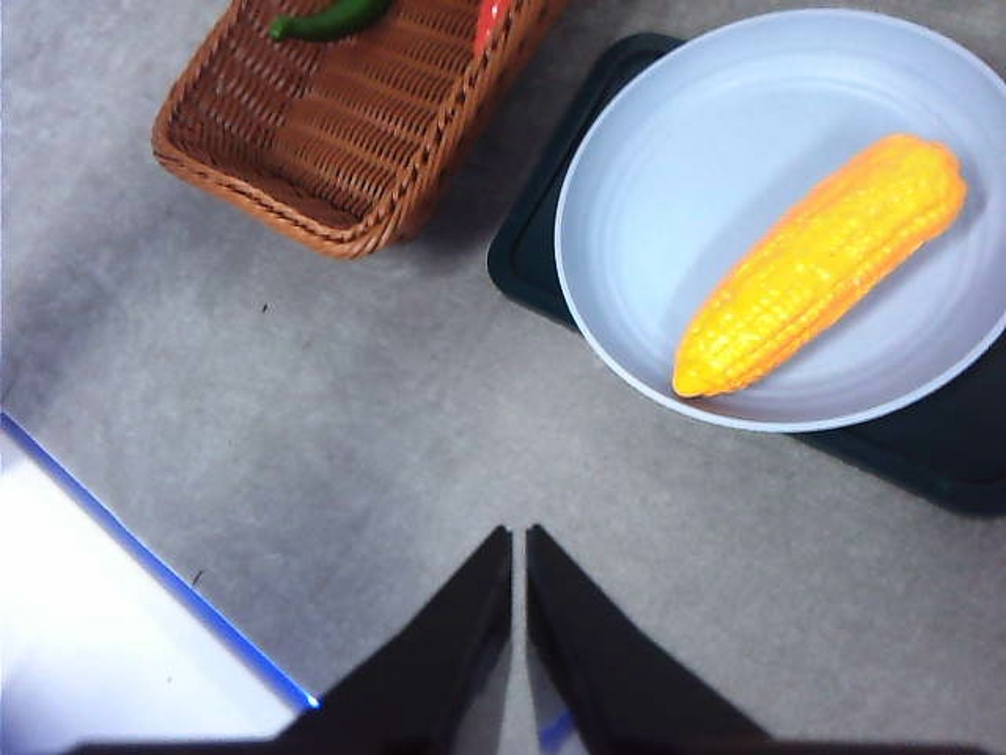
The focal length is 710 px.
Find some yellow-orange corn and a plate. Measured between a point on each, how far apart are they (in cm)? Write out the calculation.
Yellow-orange corn: pixel (896, 195), depth ≈ 27.1 cm
Plate: pixel (693, 161), depth ≈ 35.6 cm
Gap in the image plane ≈ 6.8 cm
Depth gap = 35.6 - 27.1 = 8.5 cm
Straight-line distance = √(gap in the image plane² + depth gap²) = √(6.8² + 8.5²) = 10.9 cm
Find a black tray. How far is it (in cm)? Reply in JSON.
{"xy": [940, 447], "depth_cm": 28.5}
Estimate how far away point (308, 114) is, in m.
0.45
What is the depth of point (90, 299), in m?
0.49
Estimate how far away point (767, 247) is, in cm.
28.7
